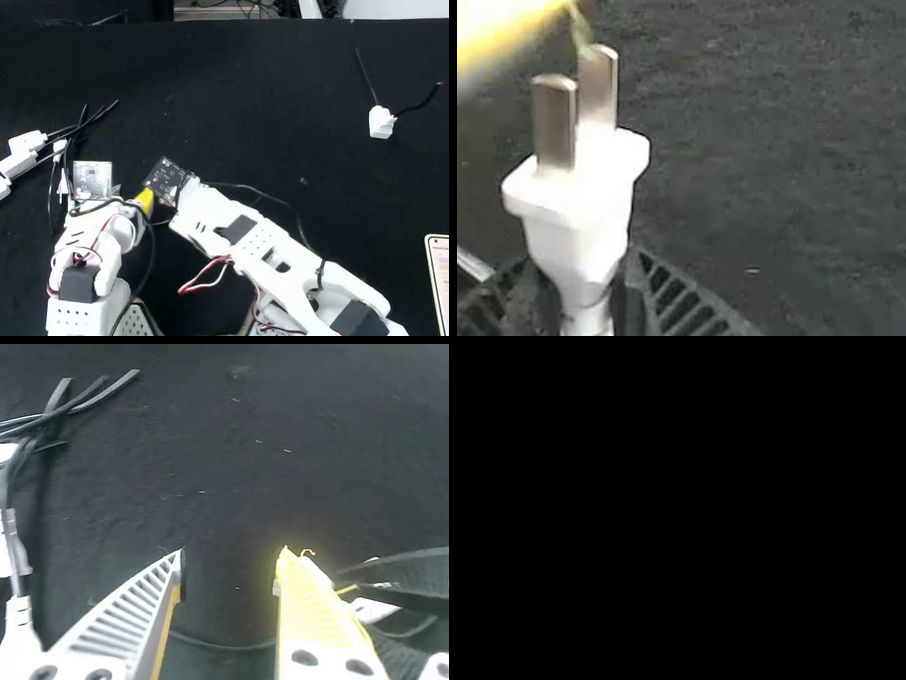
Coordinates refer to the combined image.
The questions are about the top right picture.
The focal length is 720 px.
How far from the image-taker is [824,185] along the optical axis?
173 mm

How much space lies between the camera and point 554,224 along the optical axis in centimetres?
10.5

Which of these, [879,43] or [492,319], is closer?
[492,319]

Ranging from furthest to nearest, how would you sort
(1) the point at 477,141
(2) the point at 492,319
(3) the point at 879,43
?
1. (3) the point at 879,43
2. (1) the point at 477,141
3. (2) the point at 492,319

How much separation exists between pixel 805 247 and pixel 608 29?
0.225 feet

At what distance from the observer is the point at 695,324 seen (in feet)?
0.364

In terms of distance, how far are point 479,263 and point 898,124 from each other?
0.105 metres

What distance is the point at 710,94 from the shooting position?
0.561 feet

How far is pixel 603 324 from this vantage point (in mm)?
128

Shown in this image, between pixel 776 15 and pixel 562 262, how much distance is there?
0.306ft

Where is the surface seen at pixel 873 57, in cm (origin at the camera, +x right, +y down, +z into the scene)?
(4.7, -2.7, 18.1)

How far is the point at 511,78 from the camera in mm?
163

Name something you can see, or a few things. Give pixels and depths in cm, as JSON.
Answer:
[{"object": "white two-prong plug", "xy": [575, 204], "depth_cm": 10.2}]

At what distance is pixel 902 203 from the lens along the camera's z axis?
17.6 centimetres

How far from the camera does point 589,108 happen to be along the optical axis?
0.103 metres

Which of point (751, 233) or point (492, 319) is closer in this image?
point (492, 319)

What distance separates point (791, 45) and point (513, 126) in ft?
0.228

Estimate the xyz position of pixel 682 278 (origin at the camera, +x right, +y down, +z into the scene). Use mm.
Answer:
(0, 18, 119)
